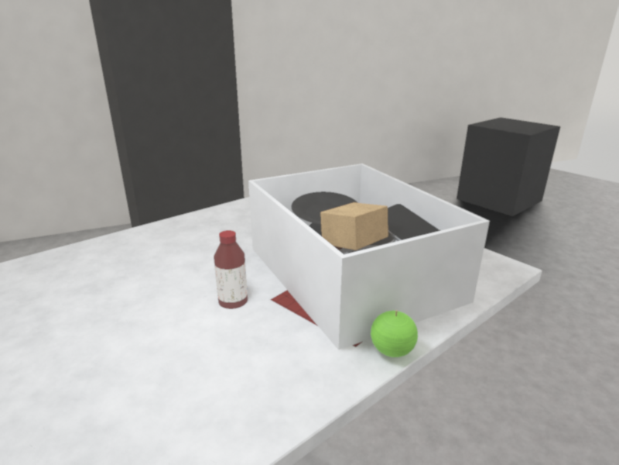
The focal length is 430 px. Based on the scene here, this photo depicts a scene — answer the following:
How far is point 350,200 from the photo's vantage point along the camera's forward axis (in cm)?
95.3

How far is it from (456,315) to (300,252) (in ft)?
1.011

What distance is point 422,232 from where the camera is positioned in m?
0.801

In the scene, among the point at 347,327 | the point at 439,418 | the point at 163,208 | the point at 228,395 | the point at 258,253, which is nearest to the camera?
the point at 228,395

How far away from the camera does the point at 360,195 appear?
1.097m

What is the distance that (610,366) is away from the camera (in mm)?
2003

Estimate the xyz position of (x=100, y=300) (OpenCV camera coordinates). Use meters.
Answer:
(-0.401, 0.130, 0.829)

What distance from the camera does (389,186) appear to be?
3.221 ft

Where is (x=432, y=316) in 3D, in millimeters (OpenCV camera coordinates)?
(225, 153, 785)

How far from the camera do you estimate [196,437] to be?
55.1 cm

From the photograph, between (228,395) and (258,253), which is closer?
(228,395)

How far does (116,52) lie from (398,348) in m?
1.678

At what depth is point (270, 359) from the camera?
682mm

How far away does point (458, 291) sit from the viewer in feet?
2.594

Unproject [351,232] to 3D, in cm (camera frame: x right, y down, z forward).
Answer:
(7.1, 0.1, 72.4)

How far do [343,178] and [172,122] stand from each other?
1222 mm

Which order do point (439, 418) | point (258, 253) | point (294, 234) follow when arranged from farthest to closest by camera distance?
point (439, 418) → point (258, 253) → point (294, 234)

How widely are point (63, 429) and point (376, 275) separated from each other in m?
0.479

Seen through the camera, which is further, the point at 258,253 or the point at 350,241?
the point at 258,253

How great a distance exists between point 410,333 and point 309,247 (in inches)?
8.40

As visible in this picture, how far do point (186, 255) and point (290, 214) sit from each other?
34.2cm

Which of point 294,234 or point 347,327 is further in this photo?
point 294,234

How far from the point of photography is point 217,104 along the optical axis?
2092 millimetres
